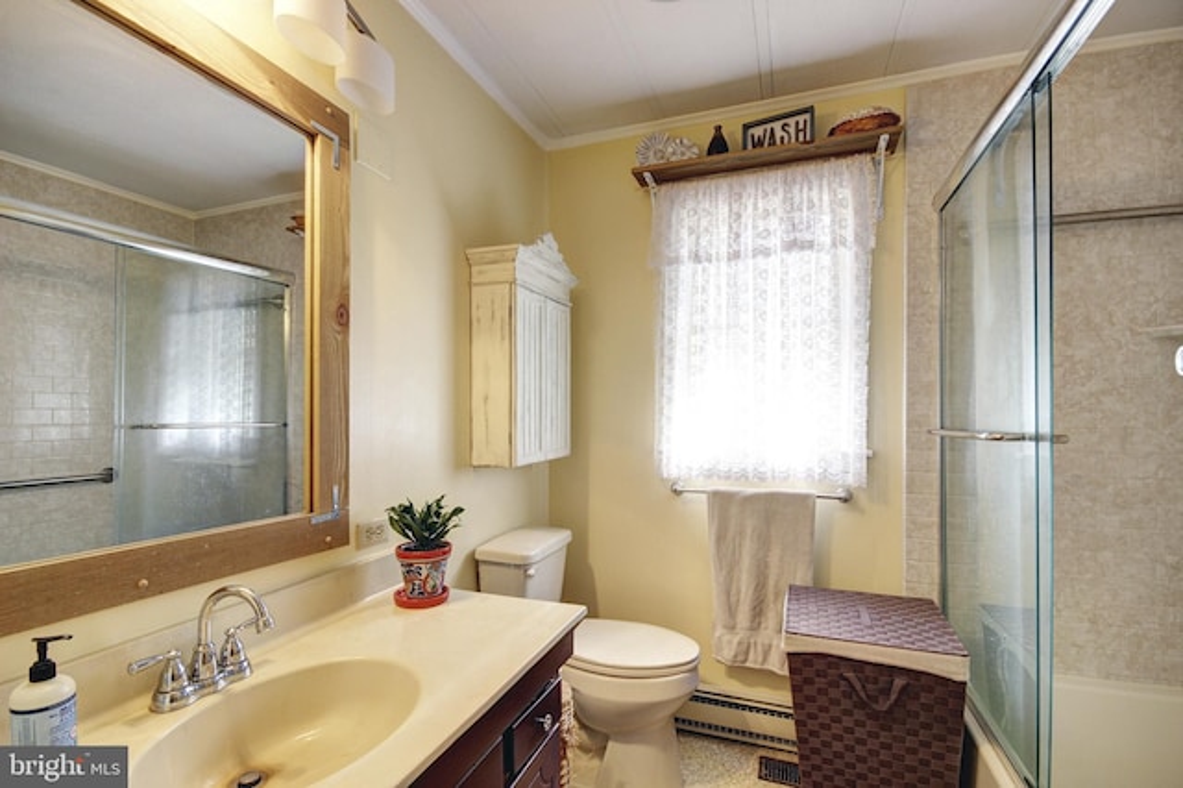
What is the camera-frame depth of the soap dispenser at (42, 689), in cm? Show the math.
Edges: (43, 635), (42, 745)
Actual span across the view ≈ 13.3 cm
Span in pixels = √((43 - 42)² + (745 - 635)²) = 110 px
Focal length ≈ 540 px
Distance from the camera = focal length · actual span / span in pixels = 540 · 13.3 / 110 = 65.3 cm
